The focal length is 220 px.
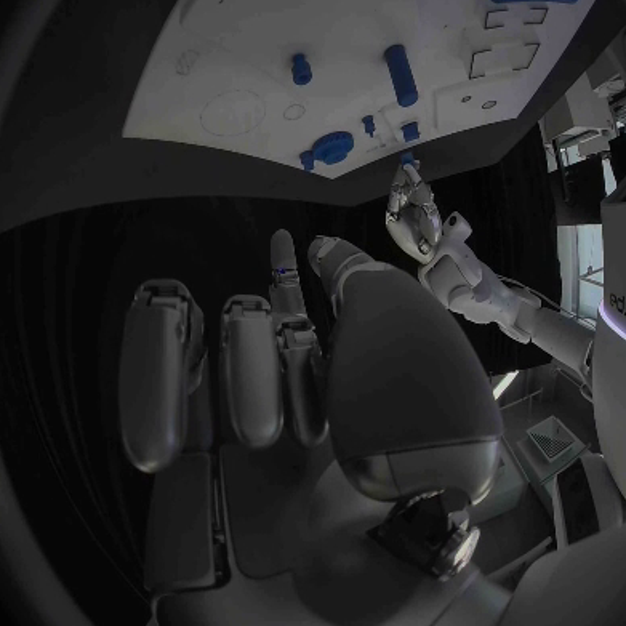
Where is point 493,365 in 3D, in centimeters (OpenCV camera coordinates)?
(115.7, 30.1, 107.0)

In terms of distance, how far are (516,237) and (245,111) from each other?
5.366 feet

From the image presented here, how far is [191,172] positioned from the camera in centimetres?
23.2

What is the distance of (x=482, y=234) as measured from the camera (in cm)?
112.4

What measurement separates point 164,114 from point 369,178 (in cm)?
48.5

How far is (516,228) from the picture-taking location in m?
0.965

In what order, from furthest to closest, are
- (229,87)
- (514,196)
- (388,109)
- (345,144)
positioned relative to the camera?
(514,196)
(345,144)
(388,109)
(229,87)

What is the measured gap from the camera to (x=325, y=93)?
0.146 m

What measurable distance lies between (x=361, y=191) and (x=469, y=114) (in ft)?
1.378

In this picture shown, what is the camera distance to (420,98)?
0.177 metres

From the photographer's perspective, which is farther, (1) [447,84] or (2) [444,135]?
(2) [444,135]

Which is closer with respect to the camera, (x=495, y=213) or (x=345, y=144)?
(x=345, y=144)

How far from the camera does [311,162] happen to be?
0.280m

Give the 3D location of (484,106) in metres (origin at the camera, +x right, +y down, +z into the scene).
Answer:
(0.230, -0.222, 0.175)

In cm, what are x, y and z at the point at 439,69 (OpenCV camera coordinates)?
(12.1, -19.0, 13.0)

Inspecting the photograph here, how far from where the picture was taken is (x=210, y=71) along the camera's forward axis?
0.103 metres

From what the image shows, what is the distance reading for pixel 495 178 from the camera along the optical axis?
0.993m

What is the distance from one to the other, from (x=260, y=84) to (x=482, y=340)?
4.969 feet

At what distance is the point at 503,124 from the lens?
232 millimetres

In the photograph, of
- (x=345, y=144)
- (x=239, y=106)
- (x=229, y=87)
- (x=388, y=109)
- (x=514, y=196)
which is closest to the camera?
(x=229, y=87)

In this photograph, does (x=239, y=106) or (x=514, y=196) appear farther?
(x=514, y=196)

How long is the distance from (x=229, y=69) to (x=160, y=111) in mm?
63

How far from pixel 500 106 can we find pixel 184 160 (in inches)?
16.78
